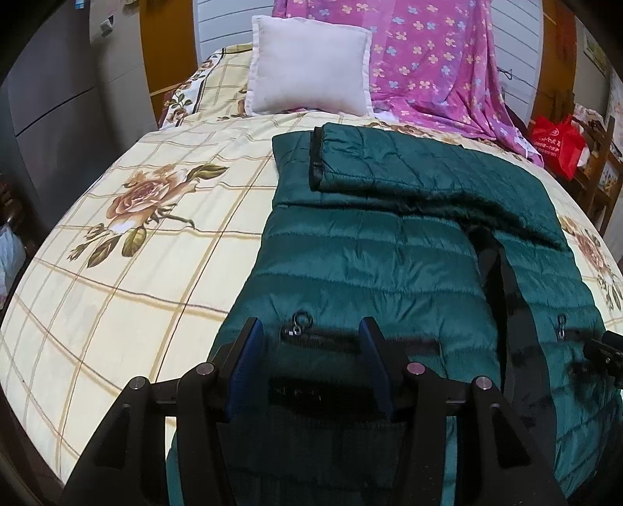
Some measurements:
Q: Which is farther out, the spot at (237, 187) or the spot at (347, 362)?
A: spot at (237, 187)
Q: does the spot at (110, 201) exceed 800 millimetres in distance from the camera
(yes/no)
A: no
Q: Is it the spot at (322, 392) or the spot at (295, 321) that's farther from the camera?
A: spot at (295, 321)
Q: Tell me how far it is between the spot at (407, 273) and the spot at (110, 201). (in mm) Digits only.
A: 507
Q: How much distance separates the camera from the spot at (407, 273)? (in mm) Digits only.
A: 184
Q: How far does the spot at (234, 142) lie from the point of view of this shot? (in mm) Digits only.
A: 422
